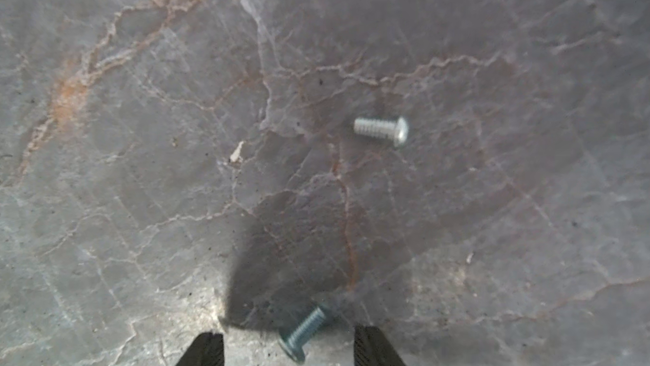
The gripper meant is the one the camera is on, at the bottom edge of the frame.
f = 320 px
Input: The screw at (376, 128) sits on which side of the fingers, left or right?
Output: right
Input: What's the forward offset of the screw at (376, 128) from the fingertips along the tool axis?
Output: approx. 1.9 cm
Input: Report the screw at (376, 128)'s offset above or below the gripper's aim line in the gripper frame.
Output: up: 6.0 cm
